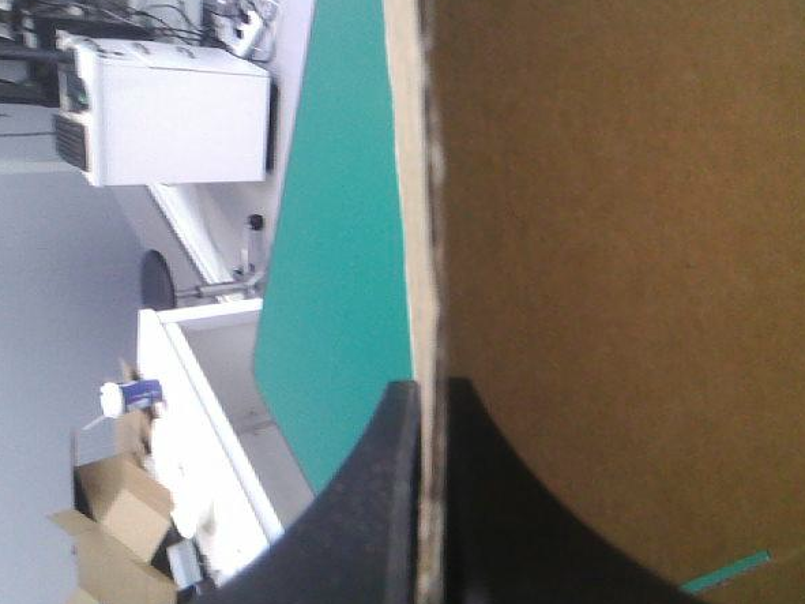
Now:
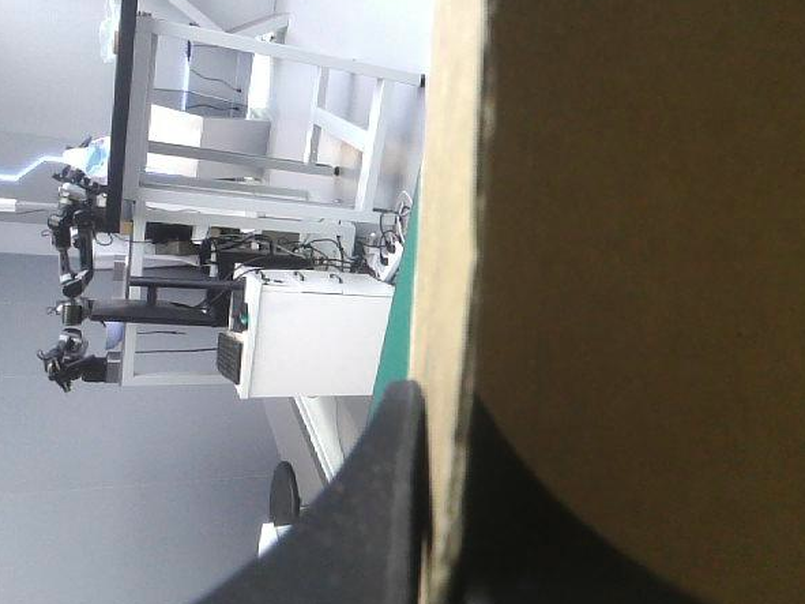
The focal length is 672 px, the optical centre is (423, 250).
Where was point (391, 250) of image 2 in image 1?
[246, 21]
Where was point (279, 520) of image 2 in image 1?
[156, 305]
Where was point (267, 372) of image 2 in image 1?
[121, 157]
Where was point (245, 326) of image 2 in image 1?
[86, 106]
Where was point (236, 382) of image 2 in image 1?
[84, 169]
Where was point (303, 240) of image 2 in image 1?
[136, 5]
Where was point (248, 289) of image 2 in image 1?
[82, 63]
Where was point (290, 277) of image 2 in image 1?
[130, 49]
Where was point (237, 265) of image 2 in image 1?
[60, 32]
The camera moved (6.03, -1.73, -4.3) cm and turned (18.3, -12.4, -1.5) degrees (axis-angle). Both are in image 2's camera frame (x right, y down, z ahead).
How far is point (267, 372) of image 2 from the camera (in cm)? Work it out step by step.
In image 1: (121, 157)
Lens distortion: small
With the camera's turn undone = (121, 157) rotated by (-18.3, 12.4, 1.5) degrees = (282, 368)
Shift in x = 282 - 267 = 15 px
Pixels from centre = 282 - 423 = -141 px
Depth = (focal length * move right - pixels from centre * move ahead) / shift = (672 * 6.03 - (-141) * (-4.3)) / 15 = (4052.16 - 606.3) / 15 = 3445.86 / 15 = 229.7 cm
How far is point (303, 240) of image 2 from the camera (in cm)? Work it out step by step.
In image 1: (136, 5)
Lens distortion: small
With the camera's turn undone = (136, 5) rotated by (-18.3, 12.4, 1.5) degrees = (311, 233)
Shift in x = 311 - 303 = 8 px, too small to triangulate
Depth by eye ≈ 307.3 cm
